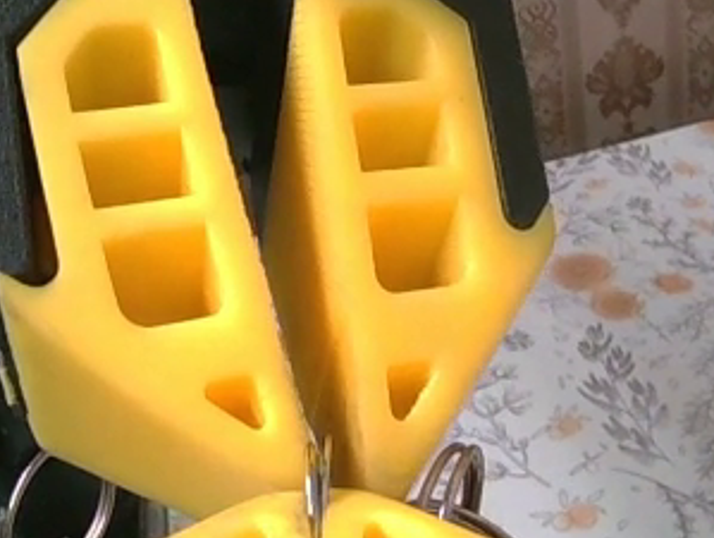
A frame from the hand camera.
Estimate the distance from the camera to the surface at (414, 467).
0.098 metres.

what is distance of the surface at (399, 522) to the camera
0.084 metres.

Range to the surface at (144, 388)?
0.091 metres.

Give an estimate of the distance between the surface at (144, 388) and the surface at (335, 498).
0.021 metres.

